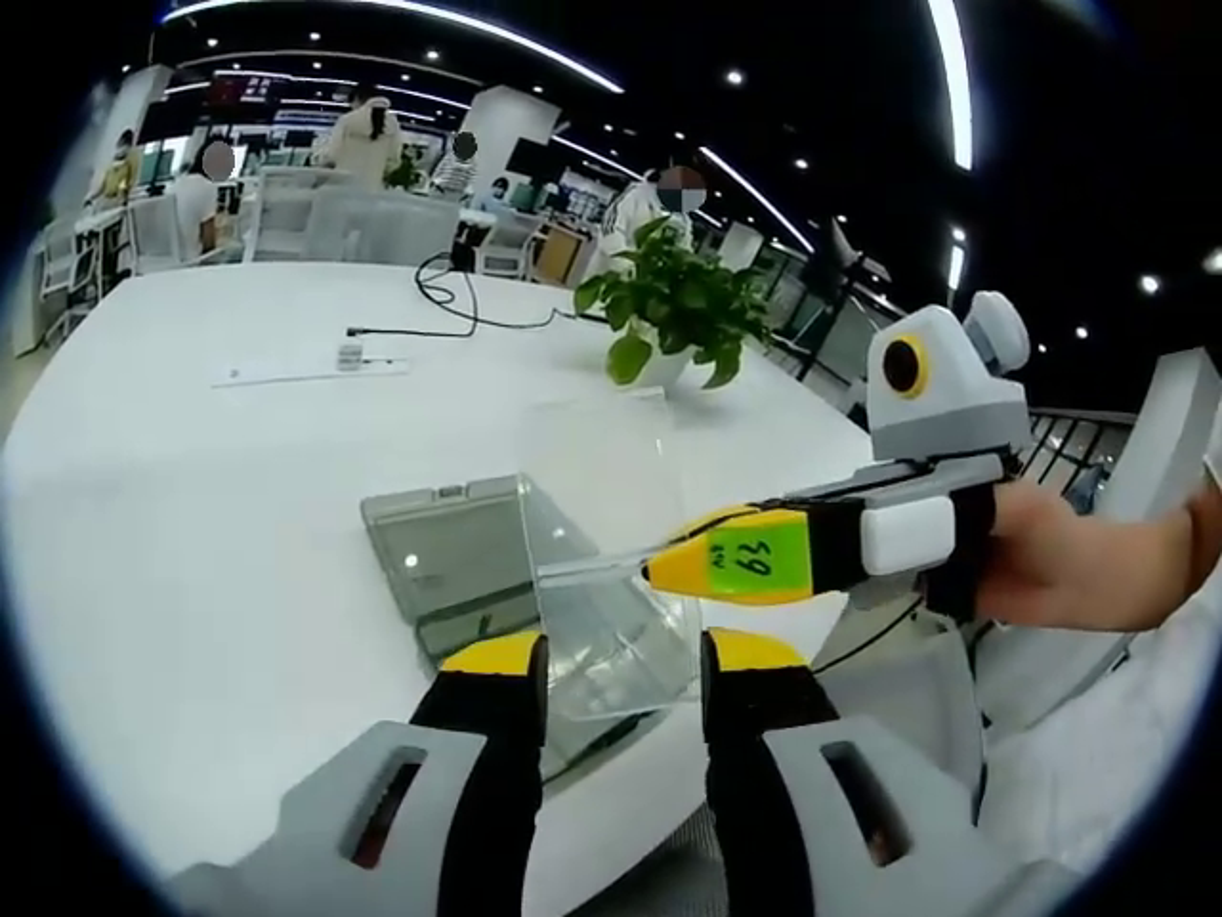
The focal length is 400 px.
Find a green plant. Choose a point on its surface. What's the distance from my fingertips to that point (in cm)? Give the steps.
Where the fingertips would meet: pixel (632, 645), depth ≈ 11.6 cm
Green plant: pixel (701, 304), depth ≈ 61.0 cm
Ahead = object depth - fingertip depth = 61.0 - 11.6 = 49.4 cm
Right of the fingertips ≈ 12.7 cm
Down from the fingertips ≈ -30.4 cm
Total distance = sqrt(ahead^2 + right^2 + down^2) = sqrt(49.4^2 + 12.7^2 + (-30.4)^2) = 59.4 cm
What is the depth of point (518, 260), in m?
2.769
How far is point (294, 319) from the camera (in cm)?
47.2
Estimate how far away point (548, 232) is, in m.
4.160
